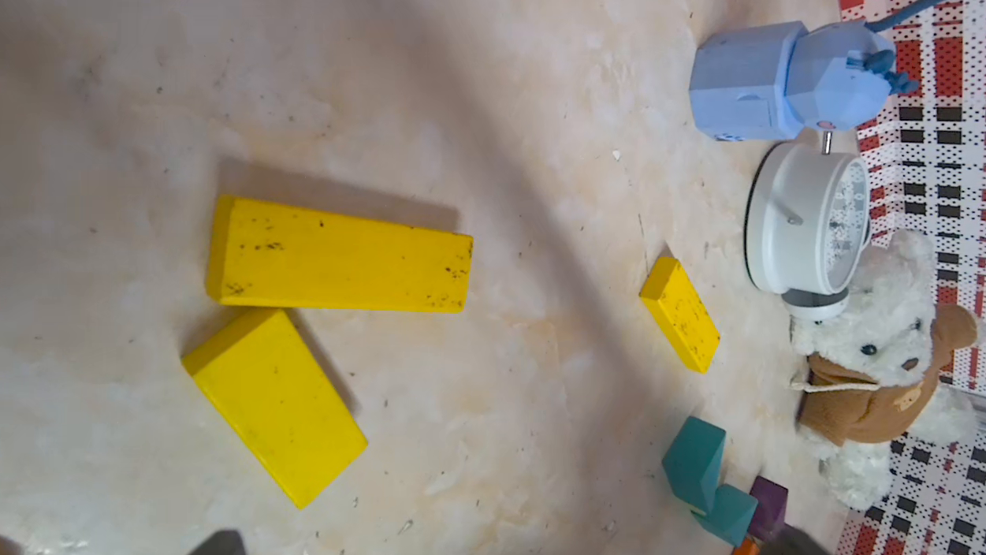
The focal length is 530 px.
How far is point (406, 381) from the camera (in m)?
0.22
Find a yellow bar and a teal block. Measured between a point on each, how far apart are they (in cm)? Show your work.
Yellow bar: at (293, 256), depth ≈ 16.5 cm
Teal block: at (693, 460), depth ≈ 37.1 cm
Difference in the image plane ≈ 23.7 cm
Depth difference = 37.1 - 16.5 = 20.6 cm
Total distance = √(difference in the image plane² + depth difference²) = √(23.7² + 20.6²) = 31.4 cm
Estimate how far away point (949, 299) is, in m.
0.73
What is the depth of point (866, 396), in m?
0.53
